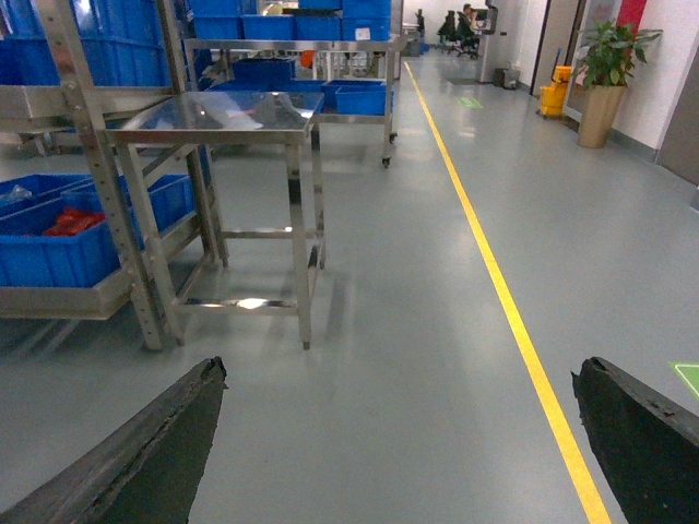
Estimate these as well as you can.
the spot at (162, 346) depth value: 1.55 meters
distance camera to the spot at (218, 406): 0.10 meters
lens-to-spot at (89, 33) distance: 1.34 meters
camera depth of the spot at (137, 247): 1.36 meters
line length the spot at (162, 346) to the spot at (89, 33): 1.03 meters
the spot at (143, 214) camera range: 1.31 meters
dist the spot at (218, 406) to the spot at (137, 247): 1.42 meters
